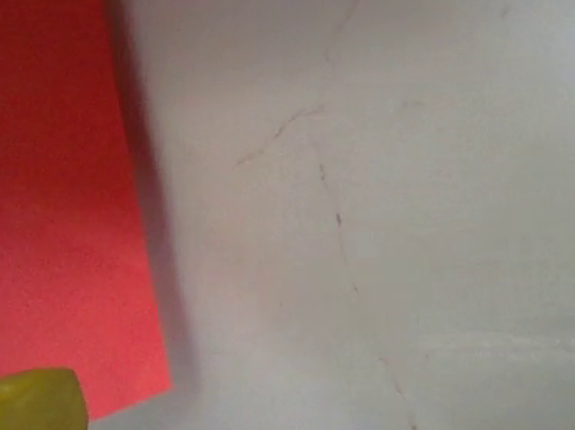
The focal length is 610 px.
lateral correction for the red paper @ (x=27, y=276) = left
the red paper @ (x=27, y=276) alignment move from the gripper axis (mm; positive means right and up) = (-121, -49)
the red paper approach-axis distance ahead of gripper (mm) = 99
